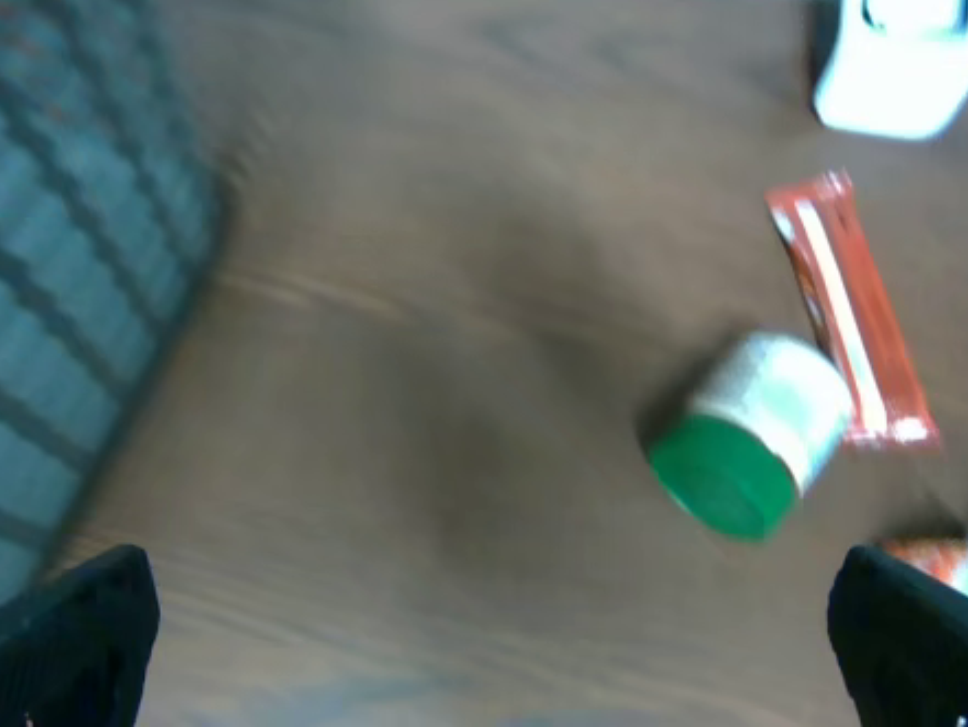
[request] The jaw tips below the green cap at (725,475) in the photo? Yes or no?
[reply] Yes
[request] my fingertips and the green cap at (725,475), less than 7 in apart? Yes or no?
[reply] No
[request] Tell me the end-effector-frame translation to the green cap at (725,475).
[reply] Right 4.2 in / down 5.0 in / forward 7.5 in
